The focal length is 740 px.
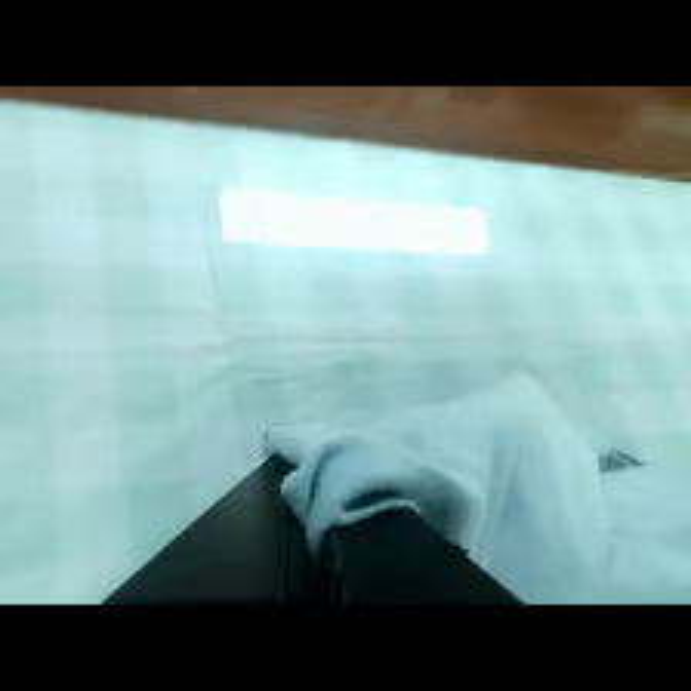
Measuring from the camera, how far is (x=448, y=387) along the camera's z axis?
22.82 inches

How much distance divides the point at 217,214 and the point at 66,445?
0.706ft

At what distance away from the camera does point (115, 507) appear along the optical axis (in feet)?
1.423

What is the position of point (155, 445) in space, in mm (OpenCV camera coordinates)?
(-103, 55, 461)

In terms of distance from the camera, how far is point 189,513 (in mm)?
449

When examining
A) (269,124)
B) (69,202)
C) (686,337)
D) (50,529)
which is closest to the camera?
(50,529)

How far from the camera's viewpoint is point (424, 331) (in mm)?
596

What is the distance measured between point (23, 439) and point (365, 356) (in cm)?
24.9

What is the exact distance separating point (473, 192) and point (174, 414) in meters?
0.379

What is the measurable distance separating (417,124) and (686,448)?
0.377 meters

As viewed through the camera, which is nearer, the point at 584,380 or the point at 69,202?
the point at 69,202

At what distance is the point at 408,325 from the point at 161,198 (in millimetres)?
213

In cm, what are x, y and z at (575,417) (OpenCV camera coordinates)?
(21.2, 5.0, 61.9)

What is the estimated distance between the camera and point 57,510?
1.377 ft

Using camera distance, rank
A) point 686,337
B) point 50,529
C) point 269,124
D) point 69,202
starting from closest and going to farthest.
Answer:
point 50,529, point 69,202, point 269,124, point 686,337

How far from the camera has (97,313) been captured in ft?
1.600

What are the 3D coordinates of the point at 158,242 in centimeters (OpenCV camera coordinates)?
(-11.7, -8.3, 53.0)

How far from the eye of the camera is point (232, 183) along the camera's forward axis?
58.2cm

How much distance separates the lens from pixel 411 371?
22.51 inches

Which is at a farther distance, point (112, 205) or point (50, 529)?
point (112, 205)

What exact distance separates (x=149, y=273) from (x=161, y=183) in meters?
0.080

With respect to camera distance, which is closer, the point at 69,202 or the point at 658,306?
the point at 69,202

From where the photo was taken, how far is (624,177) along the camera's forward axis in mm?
809
